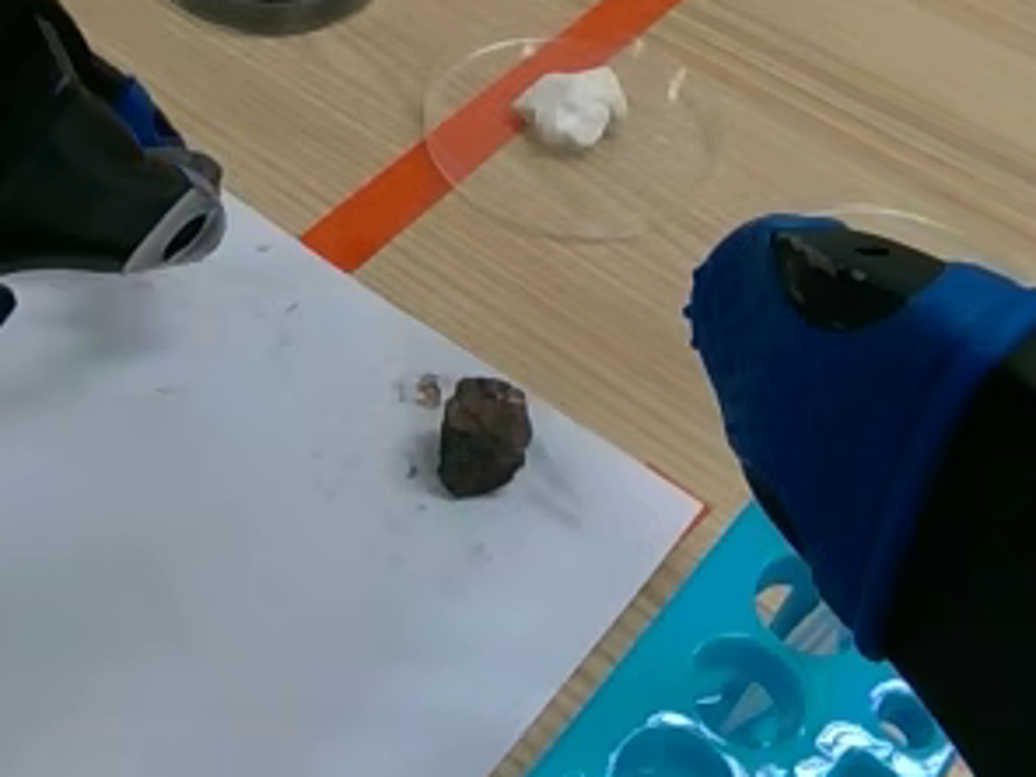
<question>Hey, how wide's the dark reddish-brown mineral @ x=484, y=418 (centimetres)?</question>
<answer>2.1cm, roughly.</answer>
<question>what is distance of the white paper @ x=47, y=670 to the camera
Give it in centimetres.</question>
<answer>That's 30.4cm.</answer>
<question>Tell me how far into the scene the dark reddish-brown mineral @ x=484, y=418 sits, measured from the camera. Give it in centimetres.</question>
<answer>33.0cm.</answer>
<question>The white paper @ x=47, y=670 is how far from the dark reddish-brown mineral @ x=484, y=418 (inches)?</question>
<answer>I get 4.6in.</answer>
